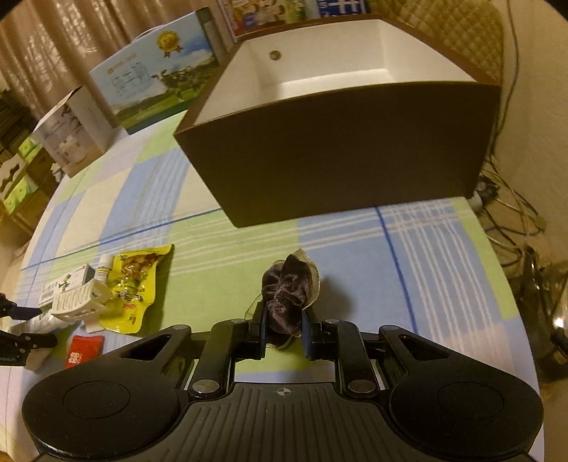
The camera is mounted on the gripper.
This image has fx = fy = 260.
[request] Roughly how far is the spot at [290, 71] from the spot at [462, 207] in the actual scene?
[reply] Estimated: 15.1 in.
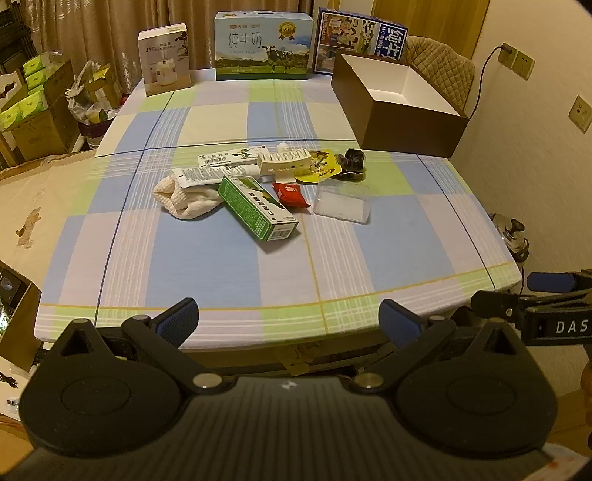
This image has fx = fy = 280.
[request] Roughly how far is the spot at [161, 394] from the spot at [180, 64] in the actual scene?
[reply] Estimated: 31.2 in.
